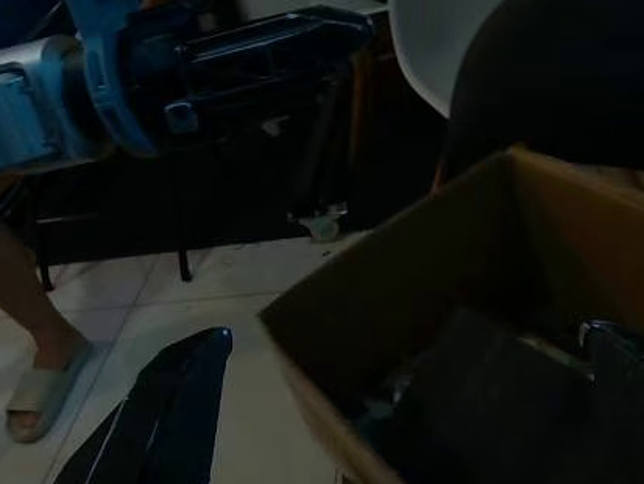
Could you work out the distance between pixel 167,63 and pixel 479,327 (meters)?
0.295
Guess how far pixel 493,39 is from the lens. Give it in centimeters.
58.5
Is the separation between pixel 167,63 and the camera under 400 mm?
Yes.
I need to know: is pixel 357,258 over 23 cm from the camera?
Yes.
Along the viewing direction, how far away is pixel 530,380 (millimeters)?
396
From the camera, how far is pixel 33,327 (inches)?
46.7
